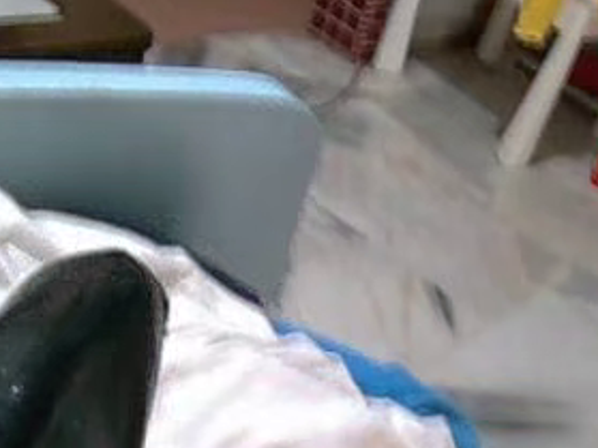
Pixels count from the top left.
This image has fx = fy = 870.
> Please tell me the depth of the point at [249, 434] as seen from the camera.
27.3 centimeters
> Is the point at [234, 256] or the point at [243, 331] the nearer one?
The point at [243, 331]
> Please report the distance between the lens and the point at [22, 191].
41.6 centimeters
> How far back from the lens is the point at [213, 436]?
26.7 centimeters
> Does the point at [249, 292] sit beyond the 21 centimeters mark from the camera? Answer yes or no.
Yes
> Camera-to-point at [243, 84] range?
46.6 centimeters
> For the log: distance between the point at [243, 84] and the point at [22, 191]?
12.3 centimeters
